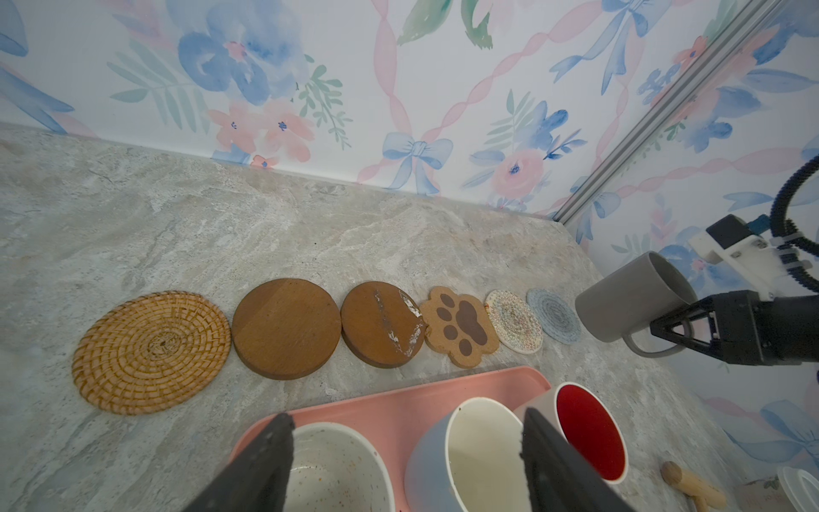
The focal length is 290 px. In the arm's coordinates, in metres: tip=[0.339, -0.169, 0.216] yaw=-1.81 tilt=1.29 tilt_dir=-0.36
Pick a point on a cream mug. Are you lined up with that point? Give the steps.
Cream mug: pixel (336, 469)
Going straight down, the gripper lands at: (309, 509)
Offset right in the image ~ 0.011 m
Offset up in the image ~ 0.019 m
Image right, in the arm's axes = (cos(yaw), sin(yaw)) = (cos(-1.81), sin(-1.81)) = (-0.237, -0.972)
Image up, in the arm's axes = (-sin(yaw), cos(yaw)) = (0.972, -0.237)
Move = offset right * image right + offset up * image up = 0.011 * (-0.237, -0.972) + 0.019 * (0.972, -0.237) = (0.016, -0.015) m
Goal = tip + move = (0.339, -0.169) + (0.016, -0.015) = (0.355, -0.184) m
Length of the move = sqrt(0.016**2 + (-0.015)**2) = 0.022 m
Lined up (within 0.02 m)? 0.022 >= 0.02, so no
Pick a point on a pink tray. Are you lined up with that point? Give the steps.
Pink tray: pixel (399, 394)
Going straight down, the gripper lands at: (309, 509)
Offset right in the image ~ 0.071 m
Offset up in the image ~ 0.090 m
Image right, in the arm's axes = (cos(yaw), sin(yaw)) = (cos(-1.81), sin(-1.81)) = (-0.237, -0.972)
Image up, in the arm's axes = (-sin(yaw), cos(yaw)) = (0.972, -0.237)
Move = offset right * image right + offset up * image up = 0.071 * (-0.237, -0.972) + 0.090 * (0.972, -0.237) = (0.071, -0.090) m
Goal = tip + move = (0.339, -0.169) + (0.071, -0.090) = (0.410, -0.259) m
Length of the move = sqrt(0.071**2 + (-0.090)**2) = 0.115 m
Lined up (within 0.02 m)? 0.115 >= 0.02, so no
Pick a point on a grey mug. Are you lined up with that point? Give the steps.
Grey mug: pixel (630, 296)
Going straight down, the gripper lands at: (309, 509)
Offset right in the image ~ 0.349 m
Offset up in the image ~ 0.206 m
Image right, in the arm's axes = (cos(yaw), sin(yaw)) = (cos(-1.81), sin(-1.81)) = (-0.237, -0.972)
Image up, in the arm's axes = (-sin(yaw), cos(yaw)) = (0.972, -0.237)
Move = offset right * image right + offset up * image up = 0.349 * (-0.237, -0.972) + 0.206 * (0.972, -0.237) = (0.118, -0.388) m
Goal = tip + move = (0.339, -0.169) + (0.118, -0.388) = (0.457, -0.557) m
Length of the move = sqrt(0.118**2 + (-0.388)**2) = 0.406 m
Lined up (within 0.02 m)? 0.406 >= 0.02, so no
